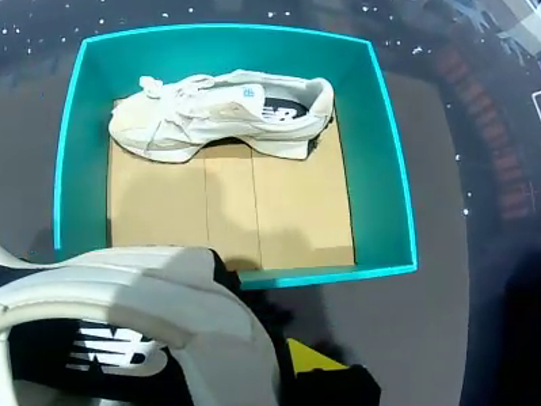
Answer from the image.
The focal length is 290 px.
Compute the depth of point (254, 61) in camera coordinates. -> 36.5 cm
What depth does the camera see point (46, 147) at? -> 35.6 cm
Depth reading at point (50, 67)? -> 38.1 cm
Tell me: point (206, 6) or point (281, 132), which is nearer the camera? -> Point (281, 132)
